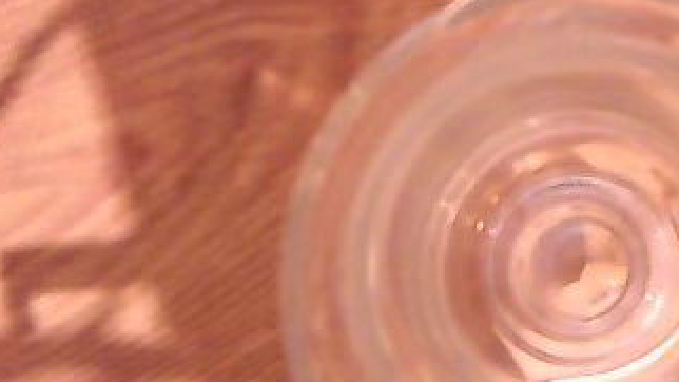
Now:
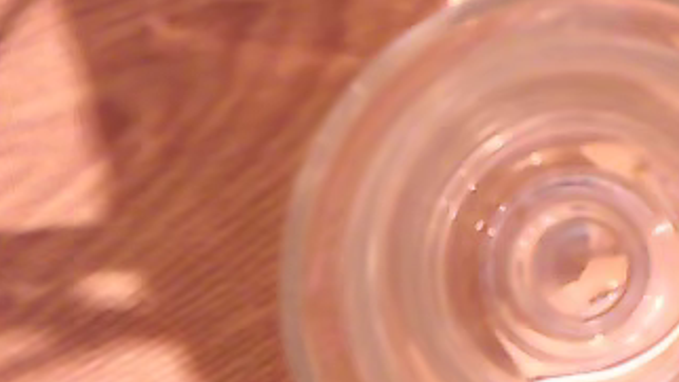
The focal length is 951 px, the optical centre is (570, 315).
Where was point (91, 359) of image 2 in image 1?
[110, 380]
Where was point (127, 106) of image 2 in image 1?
[147, 139]
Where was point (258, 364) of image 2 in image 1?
out of view
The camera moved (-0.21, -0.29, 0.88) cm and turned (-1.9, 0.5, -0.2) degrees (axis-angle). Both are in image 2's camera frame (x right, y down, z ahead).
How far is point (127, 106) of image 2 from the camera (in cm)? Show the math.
Same point in image 1: (147, 139)
Lens distortion: small
Corrected for the turn = (147, 139) rotated by (1.9, -0.5, 0.2) degrees = (135, 104)
Disparity in x = 135 - 127 = 8 px, too small to triangulate
Depth by eye ≈ 22.1 cm
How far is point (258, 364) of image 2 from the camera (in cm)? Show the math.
Same point in image 1: out of view, so can't triangulate
Depth by eye ≈ 23.1 cm
